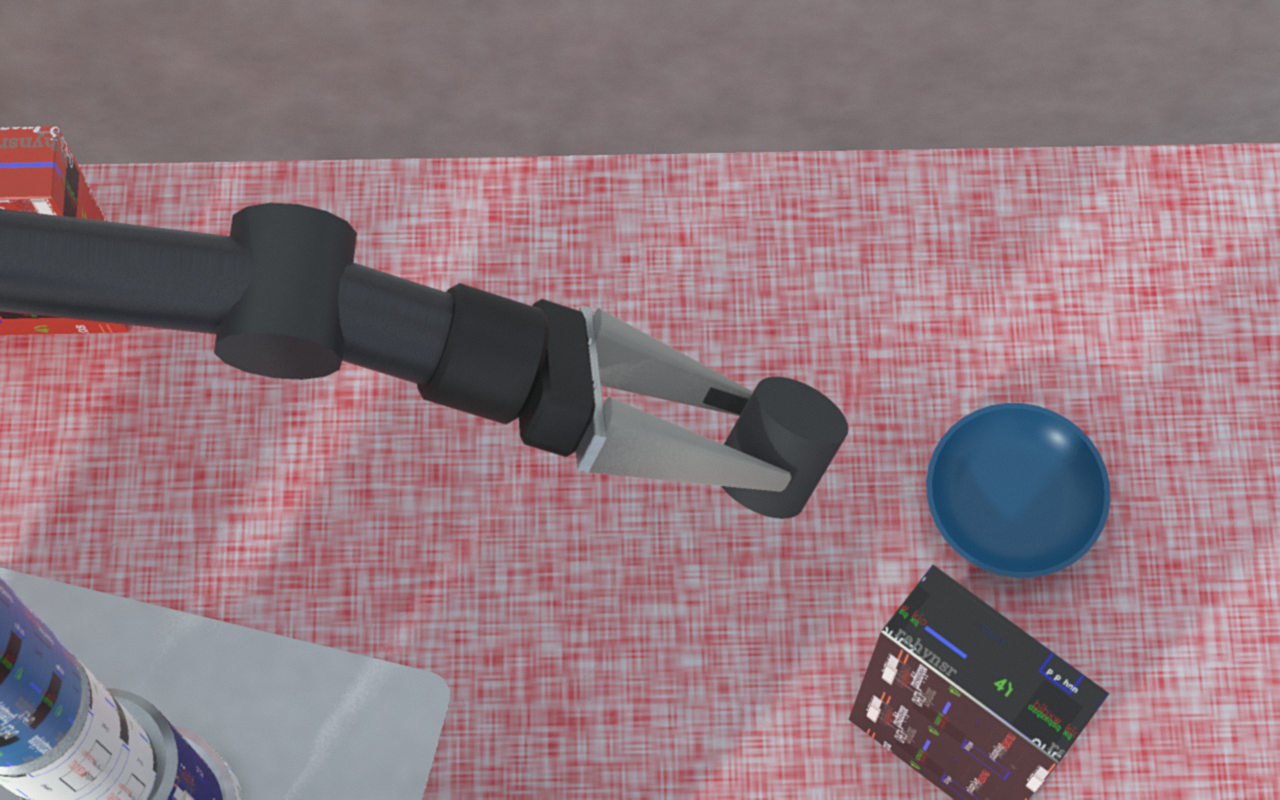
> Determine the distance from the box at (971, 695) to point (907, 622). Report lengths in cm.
approximately 4.1 cm
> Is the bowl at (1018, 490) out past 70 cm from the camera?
yes
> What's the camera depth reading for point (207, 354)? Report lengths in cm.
approximately 121.8 cm
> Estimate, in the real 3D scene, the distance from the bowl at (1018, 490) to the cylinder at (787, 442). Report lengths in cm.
approximately 17.8 cm
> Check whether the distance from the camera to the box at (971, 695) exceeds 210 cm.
no
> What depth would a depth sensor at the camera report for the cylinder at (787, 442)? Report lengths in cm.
approximately 106.3 cm
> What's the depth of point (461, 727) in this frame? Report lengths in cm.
approximately 114.9 cm
